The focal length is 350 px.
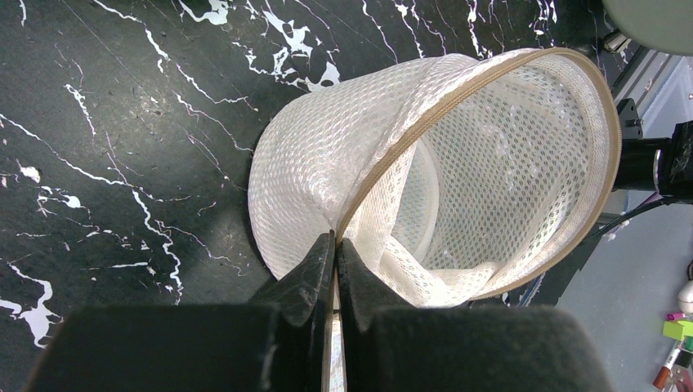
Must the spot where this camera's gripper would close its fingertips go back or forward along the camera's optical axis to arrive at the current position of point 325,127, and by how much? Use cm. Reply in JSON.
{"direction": "forward", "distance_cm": 3.1}

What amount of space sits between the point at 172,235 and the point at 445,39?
265mm

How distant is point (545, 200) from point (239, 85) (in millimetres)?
193

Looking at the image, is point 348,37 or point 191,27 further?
point 348,37

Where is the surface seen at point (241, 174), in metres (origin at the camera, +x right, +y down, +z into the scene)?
(-0.063, -0.016, 0.226)

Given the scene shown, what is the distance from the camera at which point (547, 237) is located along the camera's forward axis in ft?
0.639

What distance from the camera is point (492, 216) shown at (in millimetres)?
212

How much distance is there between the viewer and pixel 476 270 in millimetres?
198

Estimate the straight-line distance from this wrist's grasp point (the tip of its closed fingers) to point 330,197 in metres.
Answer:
0.029

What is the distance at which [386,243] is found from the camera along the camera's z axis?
16.0 centimetres

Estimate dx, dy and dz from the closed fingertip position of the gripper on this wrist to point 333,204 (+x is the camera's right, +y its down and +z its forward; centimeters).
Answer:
(-0.1, -1.6, 1.9)

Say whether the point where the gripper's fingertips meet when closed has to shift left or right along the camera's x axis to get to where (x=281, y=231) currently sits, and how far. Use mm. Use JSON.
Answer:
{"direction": "left", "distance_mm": 33}

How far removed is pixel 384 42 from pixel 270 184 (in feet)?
0.493

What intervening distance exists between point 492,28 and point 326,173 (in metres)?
0.262

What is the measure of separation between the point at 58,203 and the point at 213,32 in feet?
0.420

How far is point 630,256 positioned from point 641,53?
29.2 cm

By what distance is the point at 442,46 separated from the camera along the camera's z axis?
0.301 m

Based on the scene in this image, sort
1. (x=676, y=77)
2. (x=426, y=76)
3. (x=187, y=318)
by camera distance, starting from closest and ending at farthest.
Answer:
(x=187, y=318) < (x=426, y=76) < (x=676, y=77)

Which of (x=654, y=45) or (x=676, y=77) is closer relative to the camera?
(x=654, y=45)

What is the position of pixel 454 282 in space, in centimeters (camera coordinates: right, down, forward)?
(6.1, 4.5, 18.8)

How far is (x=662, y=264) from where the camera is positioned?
1.930ft

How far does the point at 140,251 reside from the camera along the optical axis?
7.92 inches

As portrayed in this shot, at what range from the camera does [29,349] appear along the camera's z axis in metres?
0.180

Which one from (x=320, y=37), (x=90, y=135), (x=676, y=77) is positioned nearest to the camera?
(x=90, y=135)

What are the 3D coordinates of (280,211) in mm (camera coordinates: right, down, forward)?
(-34, 7, 203)

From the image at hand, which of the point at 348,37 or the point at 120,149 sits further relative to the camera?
the point at 348,37

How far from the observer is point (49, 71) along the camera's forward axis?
17.5cm
